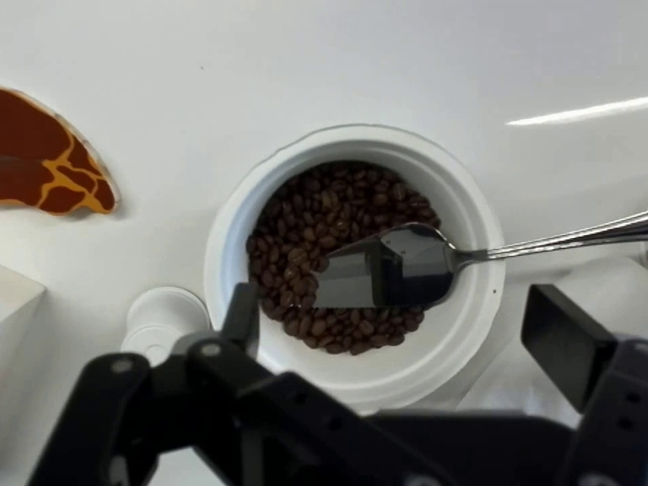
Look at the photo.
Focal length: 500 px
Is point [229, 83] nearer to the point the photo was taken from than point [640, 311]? Yep
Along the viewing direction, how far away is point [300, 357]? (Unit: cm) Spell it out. Thirty-one centimetres
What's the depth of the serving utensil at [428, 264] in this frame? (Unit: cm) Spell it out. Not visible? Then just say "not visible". Twenty-seven centimetres
